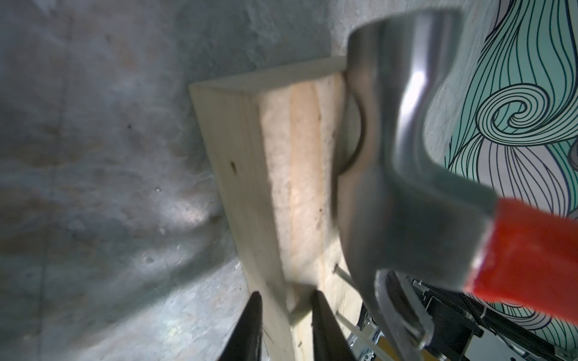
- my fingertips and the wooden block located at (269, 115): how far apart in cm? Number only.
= 8.1
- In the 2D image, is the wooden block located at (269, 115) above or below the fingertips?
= above
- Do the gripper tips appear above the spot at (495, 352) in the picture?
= yes
